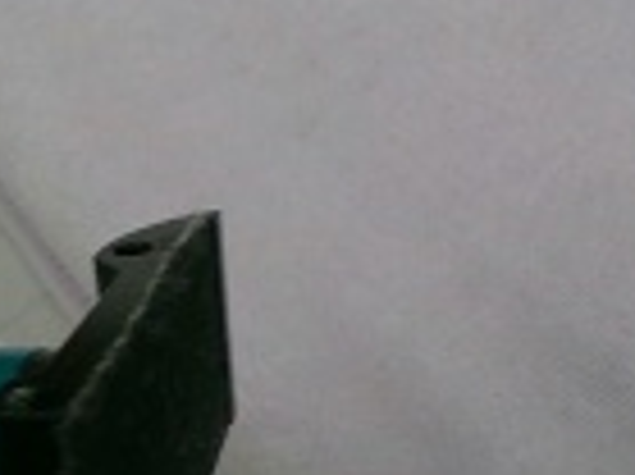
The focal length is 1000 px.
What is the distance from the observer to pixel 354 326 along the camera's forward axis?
0.541ft

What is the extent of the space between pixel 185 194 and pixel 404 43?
0.174 feet

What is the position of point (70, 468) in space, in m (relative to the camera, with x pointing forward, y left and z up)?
(0.069, 0.016, -0.016)

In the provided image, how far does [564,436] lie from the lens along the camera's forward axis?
0.481 feet

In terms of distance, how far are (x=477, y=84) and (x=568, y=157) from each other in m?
0.03

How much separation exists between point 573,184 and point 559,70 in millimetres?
27

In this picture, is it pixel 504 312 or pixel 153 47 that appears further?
pixel 153 47

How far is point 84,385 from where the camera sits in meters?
0.07

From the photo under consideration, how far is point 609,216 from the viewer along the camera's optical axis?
6.55 inches

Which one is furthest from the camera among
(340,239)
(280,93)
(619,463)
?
(280,93)

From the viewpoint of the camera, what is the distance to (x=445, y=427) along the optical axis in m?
0.15

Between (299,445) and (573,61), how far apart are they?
0.296 ft

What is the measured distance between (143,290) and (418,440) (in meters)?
0.07

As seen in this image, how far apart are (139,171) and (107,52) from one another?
0.04 m

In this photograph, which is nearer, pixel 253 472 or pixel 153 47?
pixel 253 472

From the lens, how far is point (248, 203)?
0.606ft

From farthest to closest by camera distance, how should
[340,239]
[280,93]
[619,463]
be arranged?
[280,93]
[340,239]
[619,463]

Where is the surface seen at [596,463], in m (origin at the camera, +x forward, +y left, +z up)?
(0.143, -0.041, -0.033)

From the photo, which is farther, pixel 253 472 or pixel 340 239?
pixel 340 239

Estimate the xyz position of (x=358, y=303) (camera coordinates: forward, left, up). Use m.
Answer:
(0.167, -0.007, -0.011)

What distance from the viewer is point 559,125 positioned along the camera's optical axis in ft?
0.59

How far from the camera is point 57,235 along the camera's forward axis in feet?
0.62

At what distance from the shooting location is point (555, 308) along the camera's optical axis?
0.522 feet
